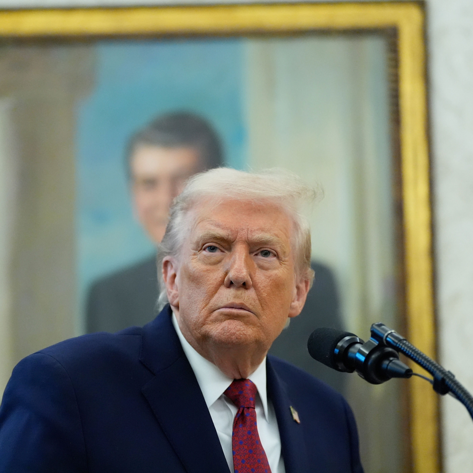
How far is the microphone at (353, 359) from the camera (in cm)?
262.0
